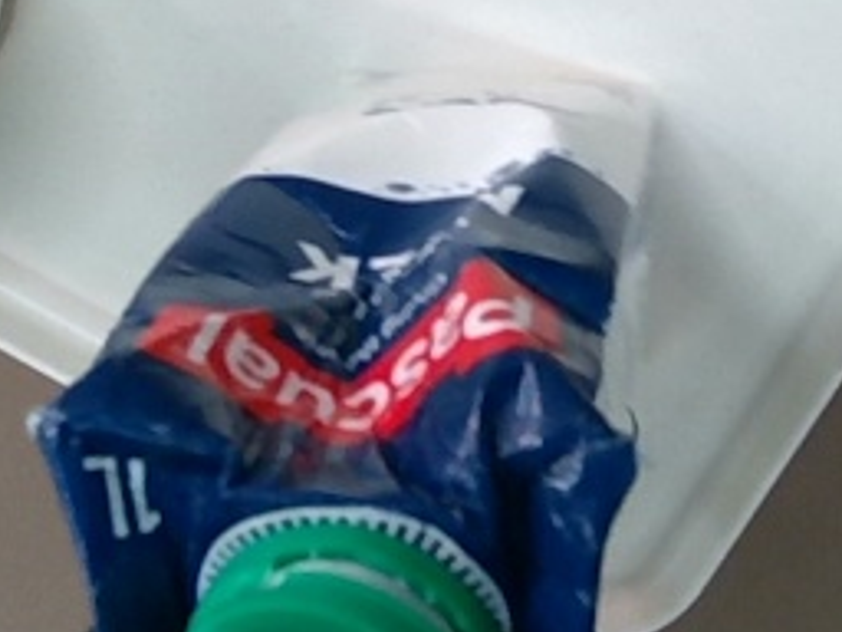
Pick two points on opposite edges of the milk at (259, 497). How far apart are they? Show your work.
True size ≈ 5.3 cm
Opposite edges: (60, 497), (626, 497)
Apparent size = 626 − 60 = 566 px
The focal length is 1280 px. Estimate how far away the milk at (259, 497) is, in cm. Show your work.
Distance = focal length × true size / apparent size = 1280 × 5.3 / 566 = 12.0 cm
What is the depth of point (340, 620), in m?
0.107
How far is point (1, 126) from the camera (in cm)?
32.0
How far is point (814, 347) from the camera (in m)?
0.298
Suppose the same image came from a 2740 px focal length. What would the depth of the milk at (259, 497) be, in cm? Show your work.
Distance = focal length × true size / apparent size = 2740 × 5.3 / 566 = 25.7 cm
